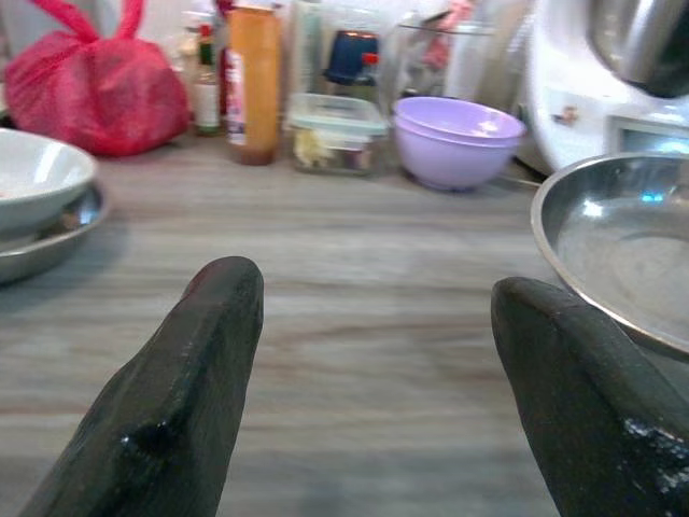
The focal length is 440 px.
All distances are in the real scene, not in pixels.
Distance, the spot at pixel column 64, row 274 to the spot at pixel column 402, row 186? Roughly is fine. around 319 millimeters
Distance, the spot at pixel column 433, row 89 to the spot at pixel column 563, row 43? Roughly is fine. around 183 millimeters
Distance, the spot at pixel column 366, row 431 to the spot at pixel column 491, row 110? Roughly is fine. around 430 millimeters
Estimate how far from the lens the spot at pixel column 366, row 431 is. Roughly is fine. around 190 millimeters
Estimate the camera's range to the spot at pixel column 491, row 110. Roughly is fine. around 506 millimeters
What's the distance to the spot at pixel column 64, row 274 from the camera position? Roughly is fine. around 259 millimeters
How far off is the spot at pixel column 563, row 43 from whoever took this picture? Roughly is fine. around 511 millimeters
